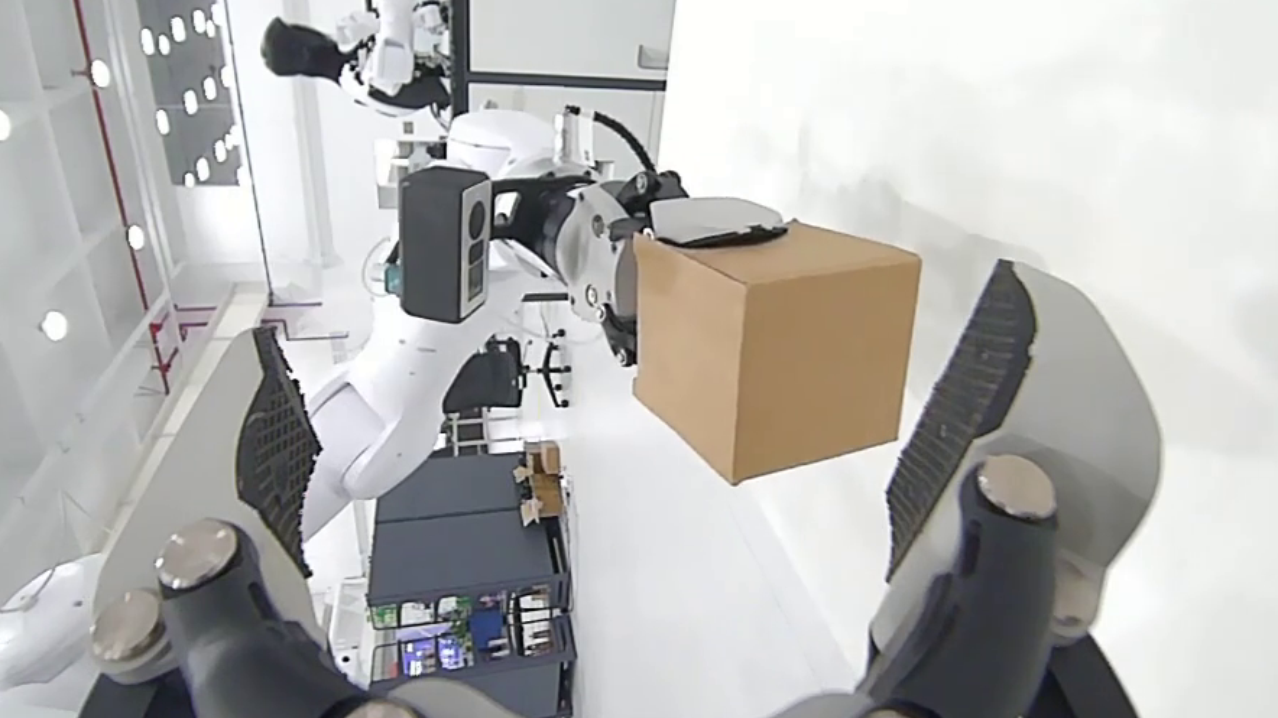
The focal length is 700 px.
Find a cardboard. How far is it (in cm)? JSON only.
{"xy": [778, 348], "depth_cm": 25.4}
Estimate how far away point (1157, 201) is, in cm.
23.2
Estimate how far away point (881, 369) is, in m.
0.278
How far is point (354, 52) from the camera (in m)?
2.155
